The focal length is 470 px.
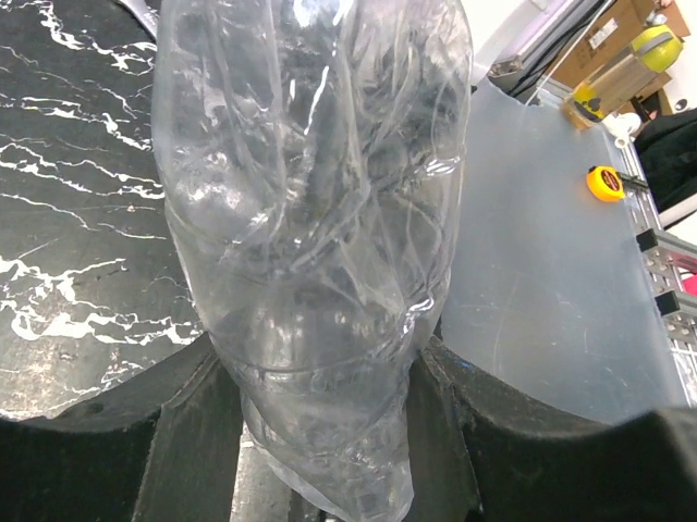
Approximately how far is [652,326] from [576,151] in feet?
1.000

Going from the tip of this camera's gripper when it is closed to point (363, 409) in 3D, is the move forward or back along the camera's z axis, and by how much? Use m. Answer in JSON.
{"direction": "back", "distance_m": 0.040}

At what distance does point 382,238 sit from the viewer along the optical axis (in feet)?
0.305

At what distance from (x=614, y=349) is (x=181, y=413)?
0.649 metres

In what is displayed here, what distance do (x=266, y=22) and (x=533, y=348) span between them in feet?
1.733

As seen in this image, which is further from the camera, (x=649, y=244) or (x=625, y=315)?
(x=649, y=244)

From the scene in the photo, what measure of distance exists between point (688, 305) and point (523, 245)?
296mm

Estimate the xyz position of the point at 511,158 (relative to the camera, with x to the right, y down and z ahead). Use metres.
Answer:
(0.236, -0.149, 0.692)

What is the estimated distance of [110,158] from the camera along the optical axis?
1.333 ft

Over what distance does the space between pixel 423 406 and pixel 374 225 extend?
0.041 metres

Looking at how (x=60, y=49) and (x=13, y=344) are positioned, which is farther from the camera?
(x=60, y=49)

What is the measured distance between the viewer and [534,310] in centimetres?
56.7

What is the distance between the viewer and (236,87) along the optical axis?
8.0 centimetres

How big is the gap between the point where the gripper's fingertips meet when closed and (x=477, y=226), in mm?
473

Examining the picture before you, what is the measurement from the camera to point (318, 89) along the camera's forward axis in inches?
3.10

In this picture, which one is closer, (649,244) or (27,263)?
(27,263)

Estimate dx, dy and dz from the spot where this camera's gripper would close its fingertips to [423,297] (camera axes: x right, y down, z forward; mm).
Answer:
(24, -11, -46)

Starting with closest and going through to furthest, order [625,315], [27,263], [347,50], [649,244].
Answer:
[347,50], [27,263], [625,315], [649,244]

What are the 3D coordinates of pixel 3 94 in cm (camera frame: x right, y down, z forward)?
(-29.4, -14.3, 38.7)

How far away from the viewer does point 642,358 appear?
623mm

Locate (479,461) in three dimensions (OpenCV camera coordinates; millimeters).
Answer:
(18, 27, 64)

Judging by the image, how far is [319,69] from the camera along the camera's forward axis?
0.256 feet

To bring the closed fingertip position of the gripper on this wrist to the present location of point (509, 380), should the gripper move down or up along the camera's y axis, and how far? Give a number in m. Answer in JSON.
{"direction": "down", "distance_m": 0.106}

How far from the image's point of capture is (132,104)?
44.1cm

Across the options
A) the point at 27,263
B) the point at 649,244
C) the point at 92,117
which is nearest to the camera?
the point at 27,263

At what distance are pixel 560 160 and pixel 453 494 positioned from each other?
0.775m

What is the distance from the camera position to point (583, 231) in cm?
69.2
